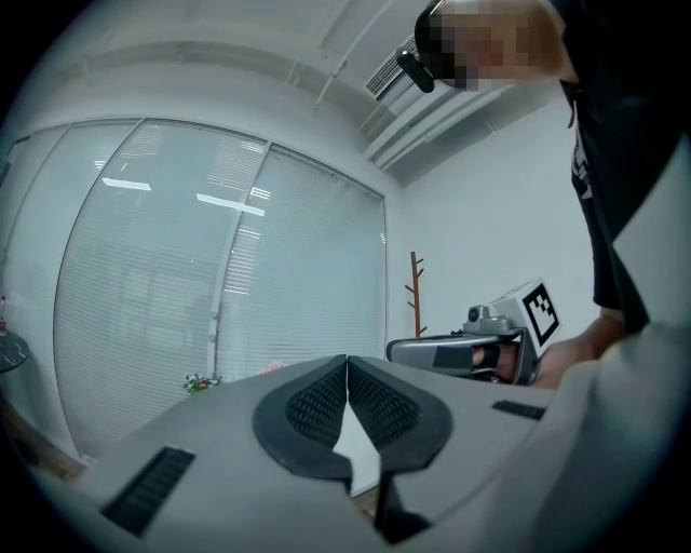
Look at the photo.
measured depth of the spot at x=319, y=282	100.5 centimetres
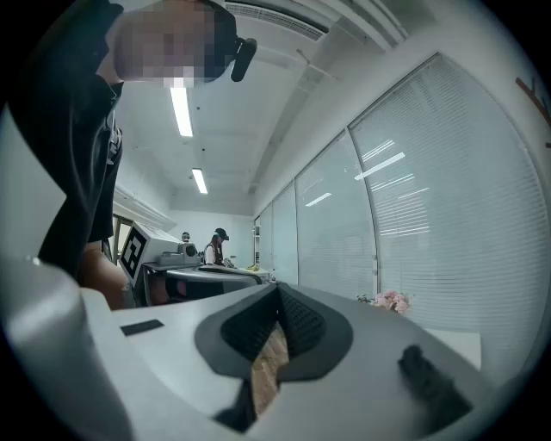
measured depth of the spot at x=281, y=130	242.2 centimetres
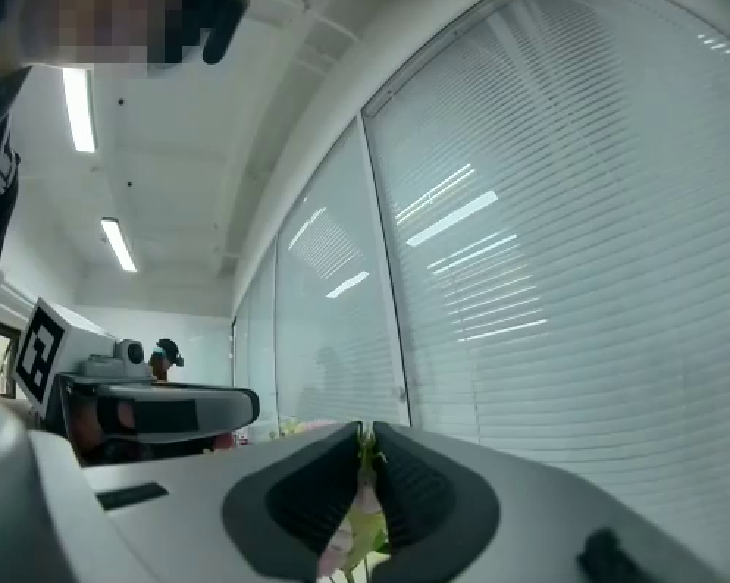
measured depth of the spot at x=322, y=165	121.7 centimetres
